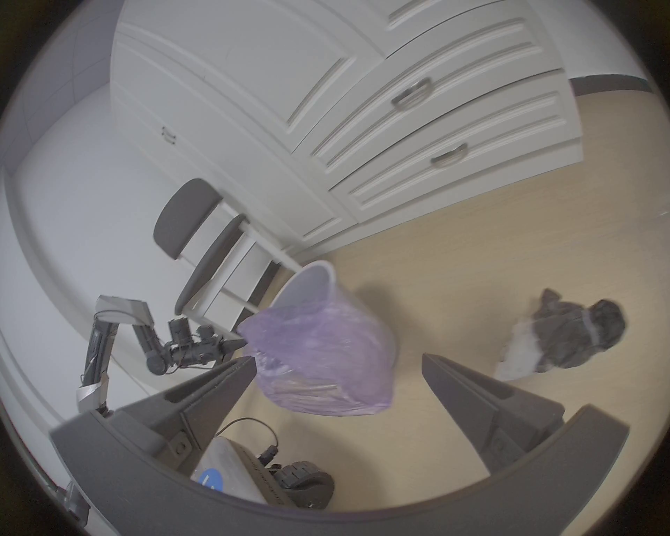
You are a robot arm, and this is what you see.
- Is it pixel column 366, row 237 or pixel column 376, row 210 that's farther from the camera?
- Of pixel column 366, row 237 and pixel column 376, row 210, the more distant from the viewpoint is pixel column 366, row 237.
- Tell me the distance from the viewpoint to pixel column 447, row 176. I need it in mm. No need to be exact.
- The camera depth at pixel column 447, row 176 is 430 mm.
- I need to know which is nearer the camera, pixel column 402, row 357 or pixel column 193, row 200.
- Of pixel column 402, row 357 and pixel column 193, row 200, nearest the camera position is pixel column 402, row 357.
